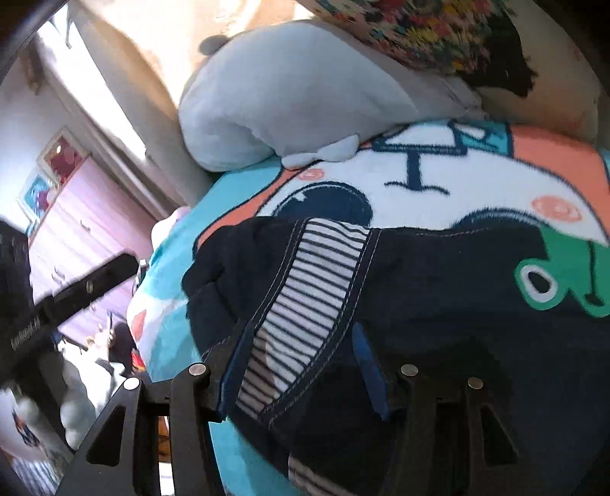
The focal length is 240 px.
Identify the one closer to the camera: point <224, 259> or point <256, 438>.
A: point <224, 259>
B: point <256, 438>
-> B
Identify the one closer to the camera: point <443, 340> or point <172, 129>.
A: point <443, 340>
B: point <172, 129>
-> A
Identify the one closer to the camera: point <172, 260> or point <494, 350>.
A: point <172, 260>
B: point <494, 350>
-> B
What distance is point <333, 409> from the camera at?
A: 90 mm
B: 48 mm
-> A
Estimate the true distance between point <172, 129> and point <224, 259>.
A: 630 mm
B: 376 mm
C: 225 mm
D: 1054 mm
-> B
